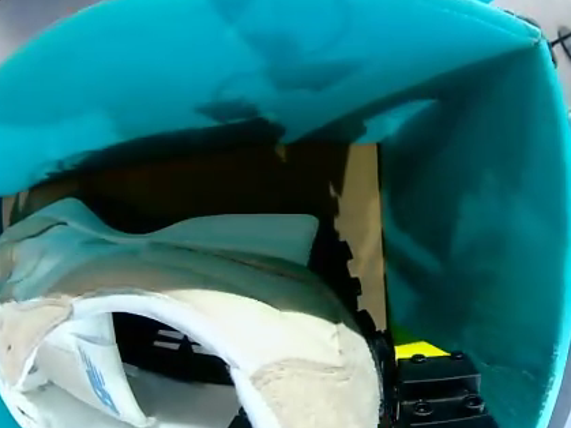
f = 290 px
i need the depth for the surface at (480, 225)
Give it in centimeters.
The surface at (480, 225) sits about 8.1 cm away.
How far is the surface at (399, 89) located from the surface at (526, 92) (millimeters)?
They're about 49 mm apart.
